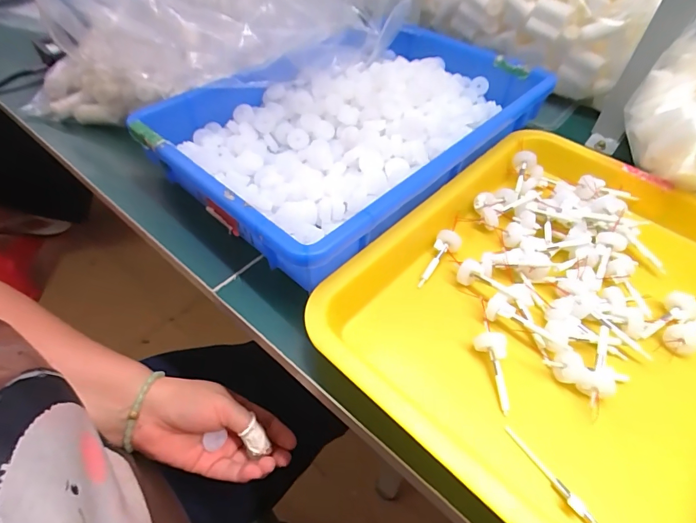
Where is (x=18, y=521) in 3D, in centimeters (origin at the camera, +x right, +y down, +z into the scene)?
(-16.0, 12.6, 19.8)

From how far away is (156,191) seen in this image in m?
0.38

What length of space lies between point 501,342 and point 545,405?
0.05 metres

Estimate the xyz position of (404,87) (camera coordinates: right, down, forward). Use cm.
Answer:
(5.6, -17.2, 38.8)

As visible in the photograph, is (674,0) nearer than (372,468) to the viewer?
Yes

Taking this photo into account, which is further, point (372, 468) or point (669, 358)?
point (372, 468)

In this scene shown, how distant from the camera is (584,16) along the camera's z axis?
1.401ft

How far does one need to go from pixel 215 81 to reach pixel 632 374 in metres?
0.44

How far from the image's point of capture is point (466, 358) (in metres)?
0.28

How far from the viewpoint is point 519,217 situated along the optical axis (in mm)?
338

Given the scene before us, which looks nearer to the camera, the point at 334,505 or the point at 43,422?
the point at 43,422

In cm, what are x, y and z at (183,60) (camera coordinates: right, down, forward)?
(-16.2, -19.8, 38.8)

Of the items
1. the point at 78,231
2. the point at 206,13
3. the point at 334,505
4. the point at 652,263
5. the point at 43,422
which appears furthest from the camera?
the point at 78,231

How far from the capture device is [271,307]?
0.30m

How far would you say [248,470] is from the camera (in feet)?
1.12

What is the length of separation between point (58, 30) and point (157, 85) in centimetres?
8.8

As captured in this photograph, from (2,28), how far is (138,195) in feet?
1.88

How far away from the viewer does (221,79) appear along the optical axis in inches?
15.92

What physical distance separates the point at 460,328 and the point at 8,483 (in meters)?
0.27

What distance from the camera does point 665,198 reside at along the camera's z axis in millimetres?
348

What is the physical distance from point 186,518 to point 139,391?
133 mm

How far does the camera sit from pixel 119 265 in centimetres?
119.4

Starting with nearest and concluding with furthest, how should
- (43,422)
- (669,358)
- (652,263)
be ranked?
(43,422) < (669,358) < (652,263)
